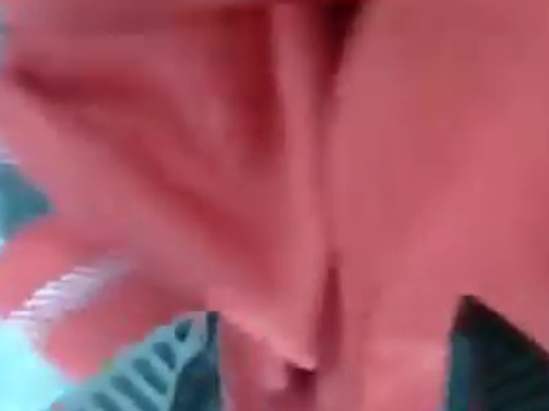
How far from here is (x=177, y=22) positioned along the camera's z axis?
0.136 meters

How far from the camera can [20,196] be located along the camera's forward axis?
16.2 centimetres

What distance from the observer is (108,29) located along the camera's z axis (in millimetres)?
136

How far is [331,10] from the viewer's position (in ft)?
0.454

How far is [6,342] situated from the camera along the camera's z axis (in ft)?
0.626

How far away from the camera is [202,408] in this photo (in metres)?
0.116

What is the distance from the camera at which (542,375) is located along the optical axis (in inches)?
4.45

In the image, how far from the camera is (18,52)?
0.138m
